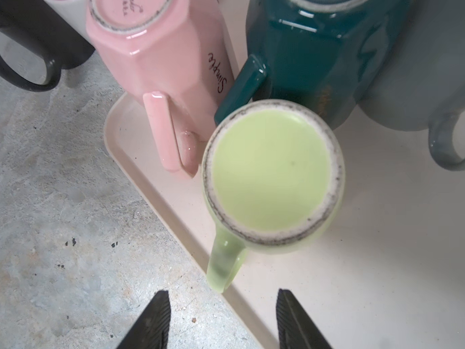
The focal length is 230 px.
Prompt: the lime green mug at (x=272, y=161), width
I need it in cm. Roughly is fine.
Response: Around 6 centimetres across.

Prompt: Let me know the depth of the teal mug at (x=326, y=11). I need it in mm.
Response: Looks like 88 millimetres.

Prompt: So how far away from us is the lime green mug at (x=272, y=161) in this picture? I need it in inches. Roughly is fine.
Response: That's 4 inches.

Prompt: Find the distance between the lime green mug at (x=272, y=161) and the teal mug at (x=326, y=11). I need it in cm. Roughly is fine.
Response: About 6 centimetres apart.

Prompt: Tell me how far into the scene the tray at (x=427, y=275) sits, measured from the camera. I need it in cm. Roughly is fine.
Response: About 16 centimetres from the camera.

